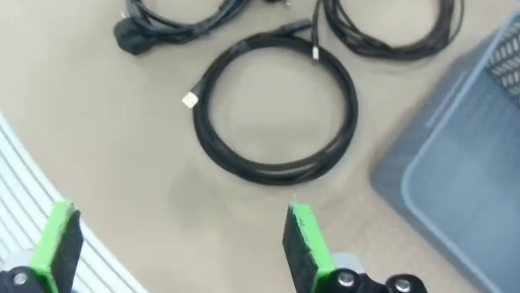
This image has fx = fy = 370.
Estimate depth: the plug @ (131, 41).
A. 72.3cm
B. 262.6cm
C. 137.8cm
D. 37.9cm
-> D
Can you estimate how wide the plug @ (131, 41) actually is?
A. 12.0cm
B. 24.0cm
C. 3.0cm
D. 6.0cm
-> C
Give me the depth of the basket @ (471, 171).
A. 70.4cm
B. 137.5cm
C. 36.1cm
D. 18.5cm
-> C
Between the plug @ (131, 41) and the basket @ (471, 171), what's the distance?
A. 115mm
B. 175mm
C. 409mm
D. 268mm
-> C
